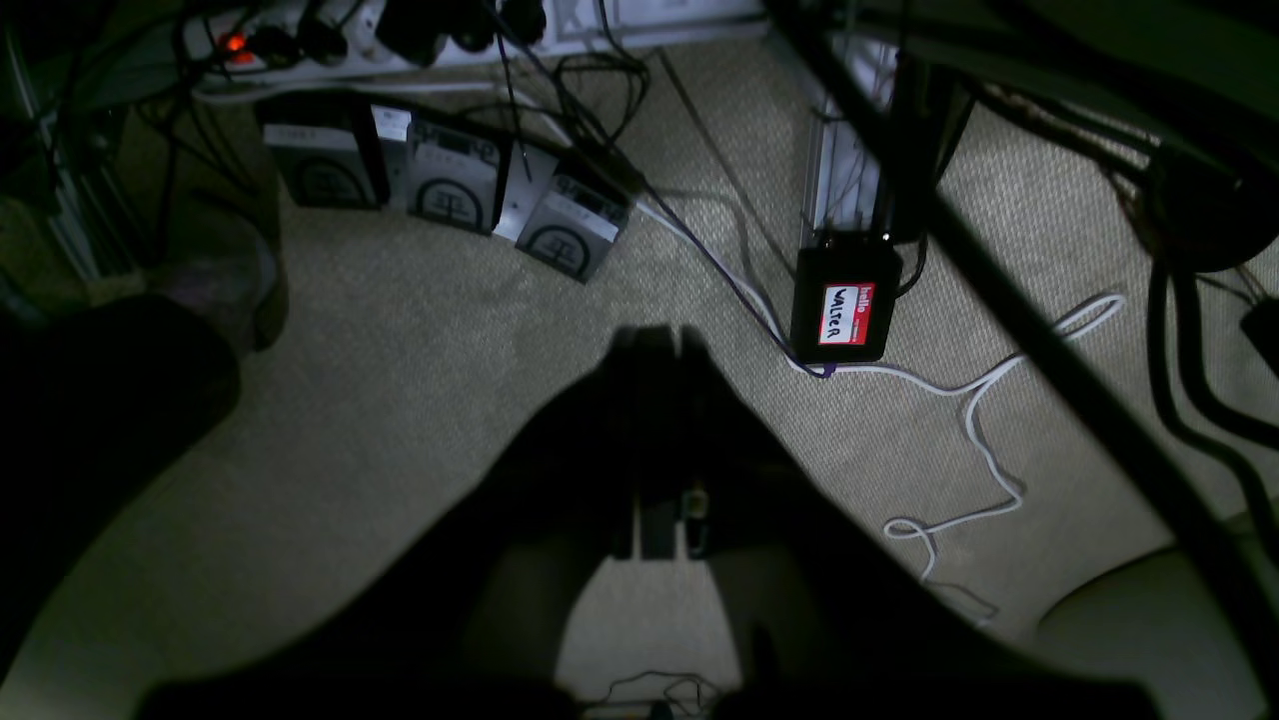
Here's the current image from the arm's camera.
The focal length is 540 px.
| closer: the black box located at (844, 305) or the power strip located at (370, 40) | The power strip |
| the black box located at (844, 305) → the power strip located at (370, 40) length | 19.9 inches |
| the black box located at (844, 305) aperture needed | 4.2 inches |
